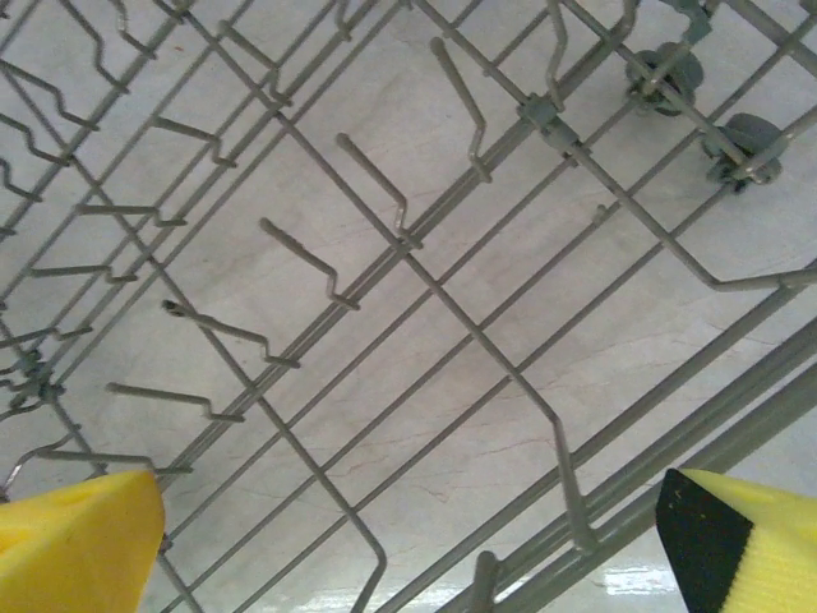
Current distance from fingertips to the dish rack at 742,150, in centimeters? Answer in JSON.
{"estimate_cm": 21.0}
